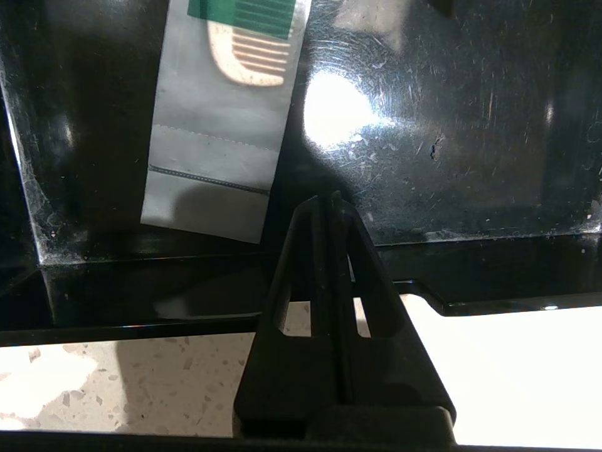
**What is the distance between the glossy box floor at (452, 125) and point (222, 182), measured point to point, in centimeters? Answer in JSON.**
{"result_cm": 8.0}

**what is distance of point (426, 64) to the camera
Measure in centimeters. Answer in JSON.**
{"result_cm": 13.3}

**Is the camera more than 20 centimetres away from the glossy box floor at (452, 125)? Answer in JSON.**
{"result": false}

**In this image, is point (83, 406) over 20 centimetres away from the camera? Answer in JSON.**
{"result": false}

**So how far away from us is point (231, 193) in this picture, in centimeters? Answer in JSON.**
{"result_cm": 14.0}

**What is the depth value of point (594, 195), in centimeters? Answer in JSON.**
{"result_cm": 15.1}

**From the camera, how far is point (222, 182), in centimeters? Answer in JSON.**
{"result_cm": 13.9}

